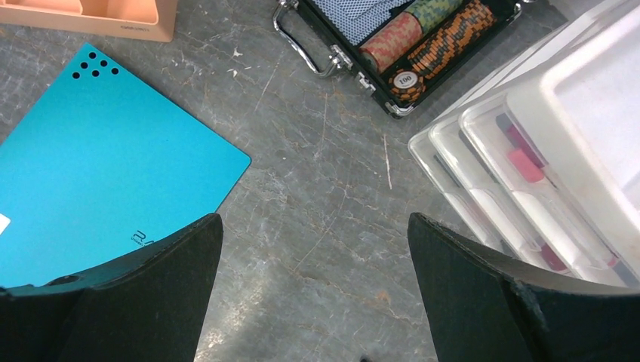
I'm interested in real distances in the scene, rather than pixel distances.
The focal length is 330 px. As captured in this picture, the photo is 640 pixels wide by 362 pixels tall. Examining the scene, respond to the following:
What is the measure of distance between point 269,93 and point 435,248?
13.25 inches

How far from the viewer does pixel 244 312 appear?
1.290ft

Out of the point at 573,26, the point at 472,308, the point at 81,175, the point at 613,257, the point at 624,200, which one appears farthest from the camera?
the point at 81,175

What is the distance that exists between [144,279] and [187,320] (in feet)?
0.115

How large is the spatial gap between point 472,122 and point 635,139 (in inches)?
4.03

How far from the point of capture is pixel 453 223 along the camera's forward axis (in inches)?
16.25

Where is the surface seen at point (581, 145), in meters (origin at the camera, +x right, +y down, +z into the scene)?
(0.155, -0.022, 0.191)

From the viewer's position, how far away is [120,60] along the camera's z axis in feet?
1.304

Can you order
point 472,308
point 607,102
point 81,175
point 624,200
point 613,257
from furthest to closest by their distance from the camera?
point 81,175 > point 613,257 > point 607,102 > point 624,200 > point 472,308

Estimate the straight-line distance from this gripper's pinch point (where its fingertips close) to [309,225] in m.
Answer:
0.256

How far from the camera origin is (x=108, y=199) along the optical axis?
378mm

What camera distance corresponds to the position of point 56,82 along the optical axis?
37.2cm

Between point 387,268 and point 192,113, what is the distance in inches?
12.10

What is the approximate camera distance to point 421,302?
0.406 meters

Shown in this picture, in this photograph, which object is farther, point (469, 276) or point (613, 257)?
point (613, 257)

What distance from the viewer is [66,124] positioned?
0.373 metres

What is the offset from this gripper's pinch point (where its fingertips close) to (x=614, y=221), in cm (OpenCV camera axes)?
(18.6, 0.8, 5.2)

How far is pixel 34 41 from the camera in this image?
0.392 metres

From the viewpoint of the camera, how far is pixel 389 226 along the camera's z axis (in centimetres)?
40.8

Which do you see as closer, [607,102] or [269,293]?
[607,102]

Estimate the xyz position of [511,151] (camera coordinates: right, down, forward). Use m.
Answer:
(0.158, -0.025, 0.266)

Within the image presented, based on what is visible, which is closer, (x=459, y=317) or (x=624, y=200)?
(x=459, y=317)

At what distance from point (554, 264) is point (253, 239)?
1.045 feet

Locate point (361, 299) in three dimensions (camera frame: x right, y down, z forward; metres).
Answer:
(0.053, 0.145, 0.402)

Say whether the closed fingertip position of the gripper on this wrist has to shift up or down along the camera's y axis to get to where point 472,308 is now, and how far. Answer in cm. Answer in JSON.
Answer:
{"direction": "down", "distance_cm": 1.8}

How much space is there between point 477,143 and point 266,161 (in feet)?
0.775

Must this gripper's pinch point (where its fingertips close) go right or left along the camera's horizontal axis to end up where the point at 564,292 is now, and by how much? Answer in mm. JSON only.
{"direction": "right", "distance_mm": 46}
